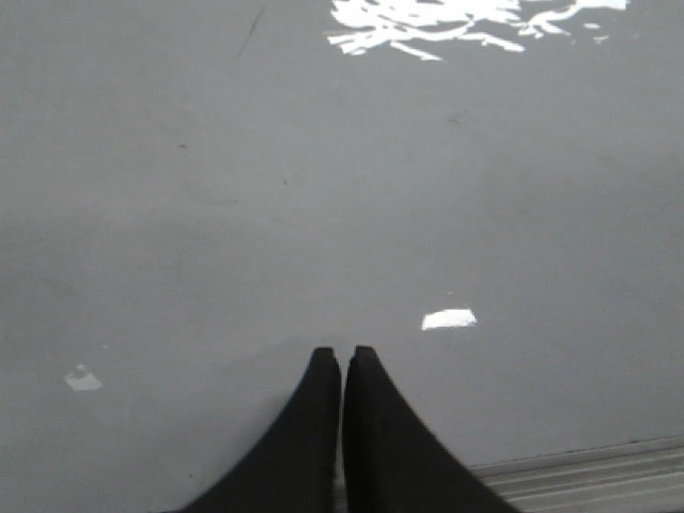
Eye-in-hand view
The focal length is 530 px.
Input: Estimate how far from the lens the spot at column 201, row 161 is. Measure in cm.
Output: About 15.0 cm.
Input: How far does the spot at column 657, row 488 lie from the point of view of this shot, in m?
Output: It's about 0.142 m away.
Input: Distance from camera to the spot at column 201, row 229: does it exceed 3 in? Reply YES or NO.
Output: YES
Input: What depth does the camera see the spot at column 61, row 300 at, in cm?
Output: Its depth is about 14.6 cm.
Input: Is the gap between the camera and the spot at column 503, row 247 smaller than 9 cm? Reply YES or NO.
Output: NO
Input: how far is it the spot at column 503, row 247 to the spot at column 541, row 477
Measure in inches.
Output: 2.5 in or so.
